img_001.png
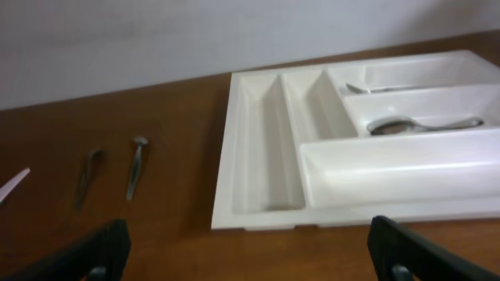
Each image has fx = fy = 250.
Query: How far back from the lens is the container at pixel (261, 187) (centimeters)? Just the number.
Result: 32.5
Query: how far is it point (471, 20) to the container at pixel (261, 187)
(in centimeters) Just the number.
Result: 70.7
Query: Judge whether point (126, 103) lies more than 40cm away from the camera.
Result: Yes.
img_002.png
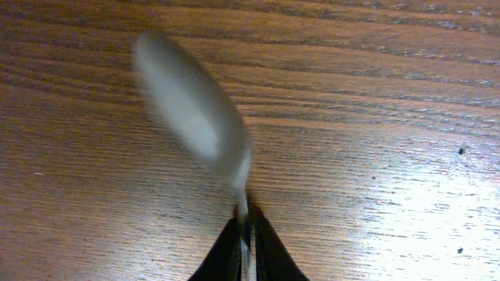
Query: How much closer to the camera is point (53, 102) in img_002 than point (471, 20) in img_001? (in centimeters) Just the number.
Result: 54.1
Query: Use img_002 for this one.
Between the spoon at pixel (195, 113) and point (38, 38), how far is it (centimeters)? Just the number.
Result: 5.1
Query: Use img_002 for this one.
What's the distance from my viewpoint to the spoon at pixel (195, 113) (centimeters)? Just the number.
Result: 7.8
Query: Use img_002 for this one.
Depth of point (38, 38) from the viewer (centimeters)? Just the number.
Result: 7.5
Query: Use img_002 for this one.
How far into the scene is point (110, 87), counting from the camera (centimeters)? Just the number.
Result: 7.9
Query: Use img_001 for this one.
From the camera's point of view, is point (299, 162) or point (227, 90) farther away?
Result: point (227, 90)
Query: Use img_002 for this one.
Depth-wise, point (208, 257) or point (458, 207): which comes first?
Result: point (208, 257)
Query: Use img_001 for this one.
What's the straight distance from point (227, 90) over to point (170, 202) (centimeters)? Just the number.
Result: 28.5
